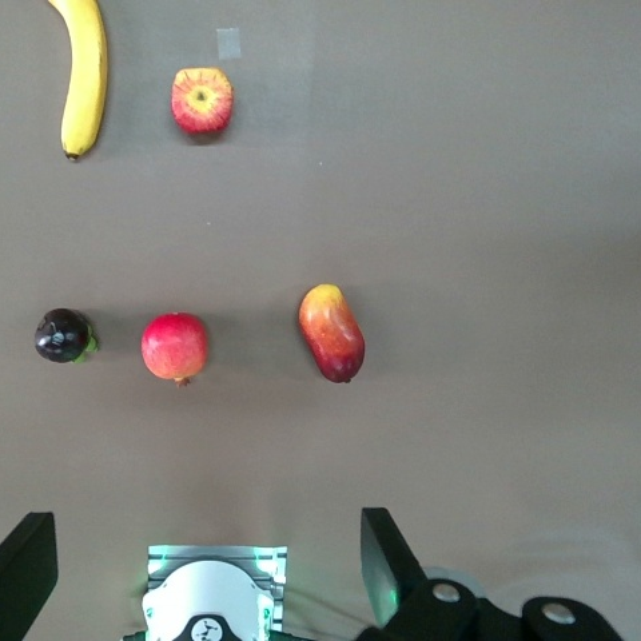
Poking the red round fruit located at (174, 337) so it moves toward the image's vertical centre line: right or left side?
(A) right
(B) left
B
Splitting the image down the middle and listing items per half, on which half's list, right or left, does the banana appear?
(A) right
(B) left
B
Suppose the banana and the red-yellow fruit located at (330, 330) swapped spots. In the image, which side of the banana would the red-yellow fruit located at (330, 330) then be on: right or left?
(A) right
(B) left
B
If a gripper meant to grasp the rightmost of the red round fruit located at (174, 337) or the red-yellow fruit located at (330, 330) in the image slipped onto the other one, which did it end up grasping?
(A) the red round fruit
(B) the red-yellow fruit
A
